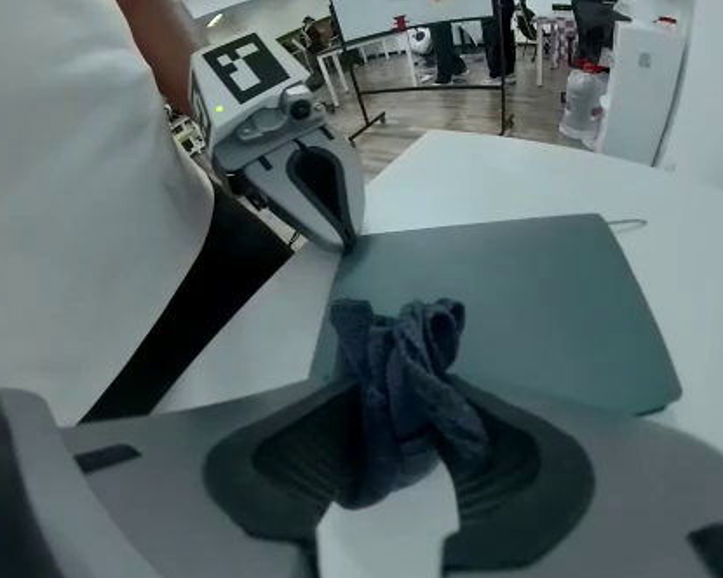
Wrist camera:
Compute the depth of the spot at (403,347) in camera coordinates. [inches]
3.8
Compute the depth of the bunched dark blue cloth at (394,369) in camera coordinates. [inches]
3.8
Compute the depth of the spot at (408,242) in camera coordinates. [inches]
8.1
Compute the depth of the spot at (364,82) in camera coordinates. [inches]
117.6
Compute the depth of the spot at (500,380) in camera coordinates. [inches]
5.1
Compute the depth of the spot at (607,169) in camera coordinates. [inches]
7.3
